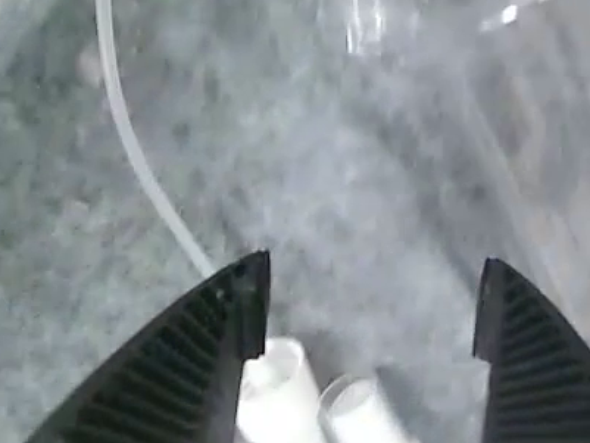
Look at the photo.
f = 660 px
Which has more distance from the camera: the thin dip tube near [139, 158] or the spot at pixel [524, 415]?
thin dip tube near [139, 158]
Which has more distance from the camera: the spot at pixel [280, 152] or the spot at pixel [393, 399]?
spot at pixel [393, 399]
If I'm looking through this camera, how far away is the spot at pixel [345, 253], in centimeters?
17.6
What distance separates the spot at pixel [524, 415] from the thin dip tube near [139, 158], in centimeters?
11.2
At what distance from the camera does the spot at pixel [440, 200] appear, in centimeters?
16.8
